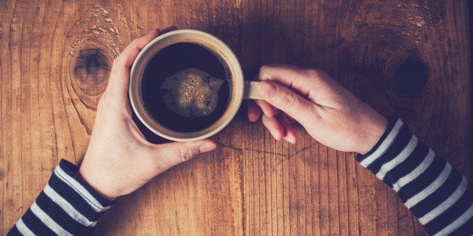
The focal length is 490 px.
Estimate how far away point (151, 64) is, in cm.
39.6
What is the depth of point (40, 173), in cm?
43.8
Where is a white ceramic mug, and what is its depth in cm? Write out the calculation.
Pixel: (210, 46)
Edges: (130, 82), (257, 85)
Apparent size = √((257 − 130)² + (85 − 82)²) = 127 px
Real size ≈ 9.8 cm
Depth = focal length × real size / apparent size = 490 × 9.8 / 127 = 37.8 cm
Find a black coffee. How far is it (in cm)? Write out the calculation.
Pixel: (186, 87)
Edges: (141, 92), (231, 83)
Apparent size = √((231 − 141)² + (92 − 83)²) = 90 px
Real size ≈ 7.6 cm
Depth = focal length × real size / apparent size = 490 × 7.6 / 90 = 41.4 cm
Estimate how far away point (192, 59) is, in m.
0.407
